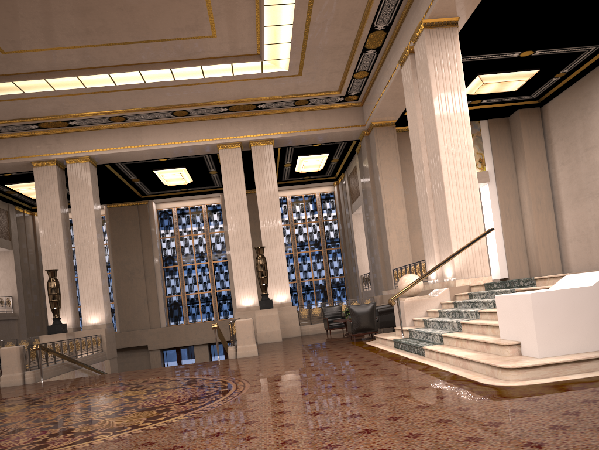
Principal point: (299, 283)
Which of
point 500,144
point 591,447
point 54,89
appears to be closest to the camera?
point 591,447

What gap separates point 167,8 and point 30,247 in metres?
14.8

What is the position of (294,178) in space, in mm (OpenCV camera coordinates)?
(-219, -4645, 22653)

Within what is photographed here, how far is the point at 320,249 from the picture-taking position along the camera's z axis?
78.7 ft

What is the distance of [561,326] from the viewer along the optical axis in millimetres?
5253

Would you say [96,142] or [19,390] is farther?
[96,142]

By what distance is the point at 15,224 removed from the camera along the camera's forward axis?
21.0 m

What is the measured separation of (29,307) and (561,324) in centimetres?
2125

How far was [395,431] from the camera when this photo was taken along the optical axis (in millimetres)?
3657

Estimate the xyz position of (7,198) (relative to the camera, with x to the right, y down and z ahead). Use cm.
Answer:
(-1147, -337, 2027)

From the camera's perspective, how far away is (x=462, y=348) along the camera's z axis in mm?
6749

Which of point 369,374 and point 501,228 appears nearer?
point 369,374

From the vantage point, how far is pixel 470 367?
19.3 feet

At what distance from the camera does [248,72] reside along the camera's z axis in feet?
45.5

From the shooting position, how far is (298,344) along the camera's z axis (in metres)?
12.7

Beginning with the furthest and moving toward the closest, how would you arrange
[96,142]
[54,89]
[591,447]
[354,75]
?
[96,142]
[354,75]
[54,89]
[591,447]

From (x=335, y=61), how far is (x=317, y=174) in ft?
28.6

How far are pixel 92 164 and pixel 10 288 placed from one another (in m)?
7.45

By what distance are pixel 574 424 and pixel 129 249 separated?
852 inches

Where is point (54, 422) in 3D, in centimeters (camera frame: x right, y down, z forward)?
(-274, 154, 576)

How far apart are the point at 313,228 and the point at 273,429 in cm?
2023

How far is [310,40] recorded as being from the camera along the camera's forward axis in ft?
41.1

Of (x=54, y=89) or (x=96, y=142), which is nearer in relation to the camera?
(x=54, y=89)
